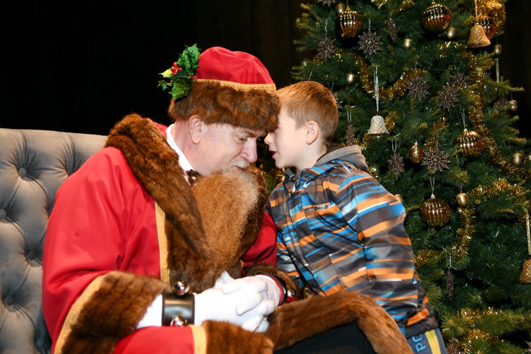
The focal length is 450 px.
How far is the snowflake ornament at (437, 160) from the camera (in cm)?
273.0
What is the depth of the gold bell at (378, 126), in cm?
268.6
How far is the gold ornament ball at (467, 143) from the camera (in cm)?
275.8
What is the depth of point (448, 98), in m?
2.807
